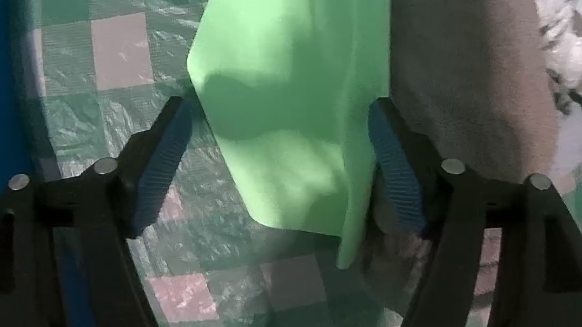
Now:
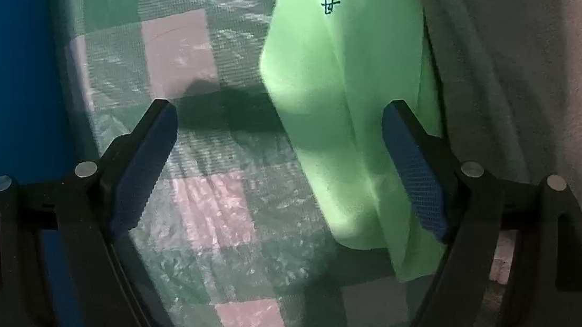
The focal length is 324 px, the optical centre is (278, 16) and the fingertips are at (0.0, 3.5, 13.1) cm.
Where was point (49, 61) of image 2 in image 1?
[4, 53]
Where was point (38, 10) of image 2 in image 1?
[0, 4]
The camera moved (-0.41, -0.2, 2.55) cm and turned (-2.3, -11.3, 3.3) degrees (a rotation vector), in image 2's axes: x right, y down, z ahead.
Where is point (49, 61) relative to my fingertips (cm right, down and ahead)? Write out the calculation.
In image 1: (4, 53)
Lens distortion: too large to triangulate
Depth ≈ 13.7 cm
Right of the camera ≈ -11.9 cm
Down from the camera ≈ 2.3 cm
From the fingertips = (right, down, depth) − fingertips = (-11.9, 2.3, 13.7) − (0.0, 3.5, 13.1) = (-11.9, -1.2, 0.6) cm
Between the fingers? no
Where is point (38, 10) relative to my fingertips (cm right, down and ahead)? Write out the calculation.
In image 1: (0, 4)
Lens distortion: too large to triangulate
Depth ≈ 14.0 cm
Right of the camera ≈ -12.9 cm
Down from the camera ≈ -0.4 cm
From the fingertips = (right, down, depth) − fingertips = (-12.9, -0.4, 14.0) − (0.0, 3.5, 13.1) = (-12.9, -3.9, 0.9) cm
Between the fingers? no
